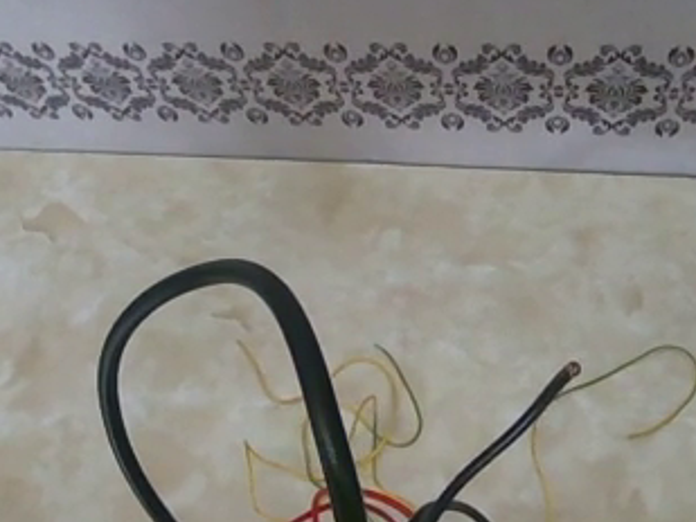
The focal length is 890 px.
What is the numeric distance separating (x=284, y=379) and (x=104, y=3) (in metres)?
0.23

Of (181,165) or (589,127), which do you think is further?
(181,165)

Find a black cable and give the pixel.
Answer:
(111,363)

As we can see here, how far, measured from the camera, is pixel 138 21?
489 millimetres

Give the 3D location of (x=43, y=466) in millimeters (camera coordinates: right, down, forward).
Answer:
(-172, 117, 501)

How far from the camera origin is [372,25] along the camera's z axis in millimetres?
462

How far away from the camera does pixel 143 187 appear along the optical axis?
0.59 m

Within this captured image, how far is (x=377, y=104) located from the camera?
0.52m

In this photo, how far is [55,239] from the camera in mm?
578

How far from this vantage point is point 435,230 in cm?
53.1

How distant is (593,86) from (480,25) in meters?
0.07

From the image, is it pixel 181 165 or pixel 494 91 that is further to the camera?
pixel 181 165

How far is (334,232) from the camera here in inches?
21.36

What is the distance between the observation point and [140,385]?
515 mm

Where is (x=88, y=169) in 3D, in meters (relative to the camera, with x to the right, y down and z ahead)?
(-0.176, -0.062, 0.602)

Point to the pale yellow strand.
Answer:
[384,381]

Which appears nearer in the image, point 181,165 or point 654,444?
point 654,444

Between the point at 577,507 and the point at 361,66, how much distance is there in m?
0.26

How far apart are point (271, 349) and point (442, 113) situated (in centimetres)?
16.8
